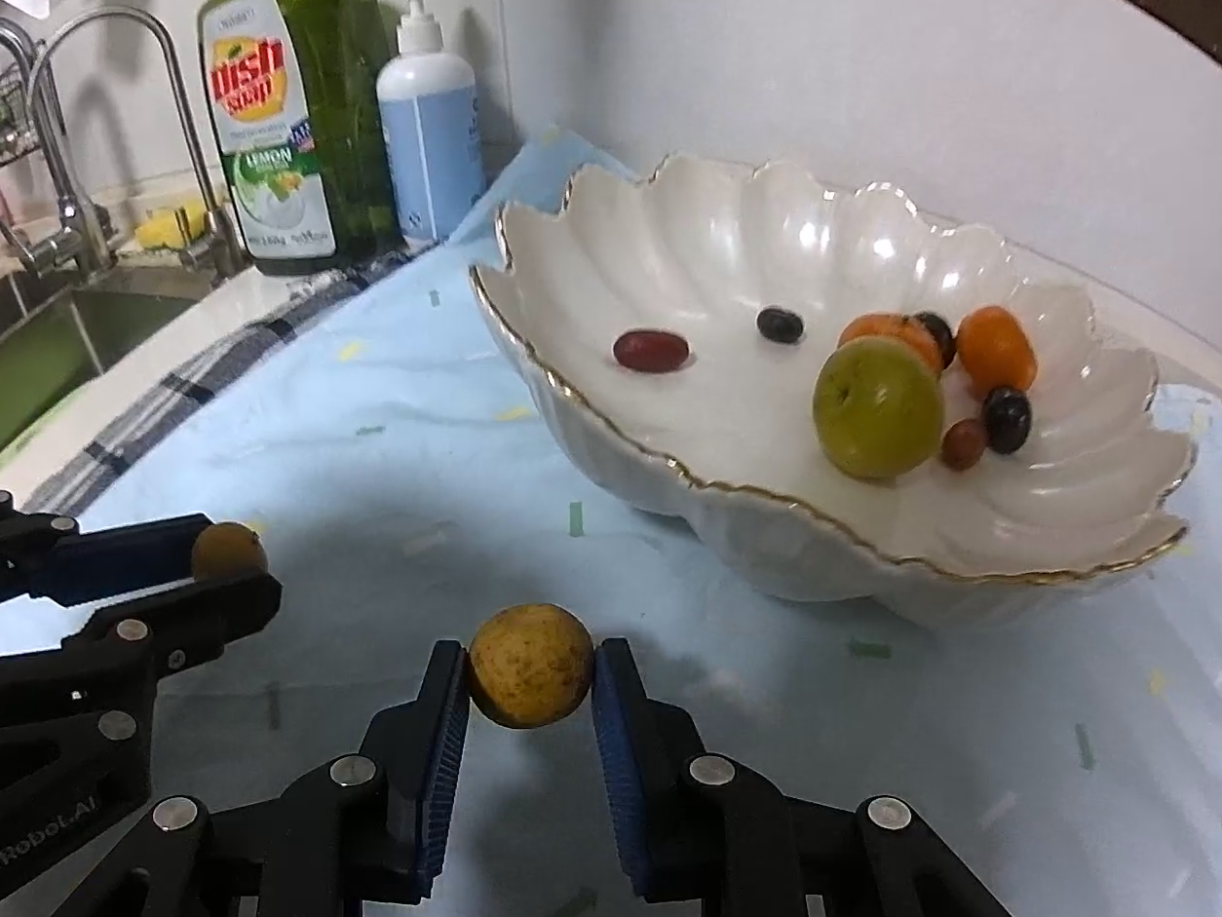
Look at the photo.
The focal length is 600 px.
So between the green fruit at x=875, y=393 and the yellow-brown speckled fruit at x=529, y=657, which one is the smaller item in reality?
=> The yellow-brown speckled fruit.
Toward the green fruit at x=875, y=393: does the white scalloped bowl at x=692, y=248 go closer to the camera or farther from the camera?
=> Closer.
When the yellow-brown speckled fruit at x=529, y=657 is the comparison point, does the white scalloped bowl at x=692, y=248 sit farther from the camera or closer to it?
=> Farther.
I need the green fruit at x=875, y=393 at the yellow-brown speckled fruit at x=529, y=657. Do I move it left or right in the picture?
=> Left.
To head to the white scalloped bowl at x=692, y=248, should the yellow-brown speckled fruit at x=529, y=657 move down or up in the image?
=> Up.
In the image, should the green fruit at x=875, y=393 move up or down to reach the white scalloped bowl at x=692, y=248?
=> Up.
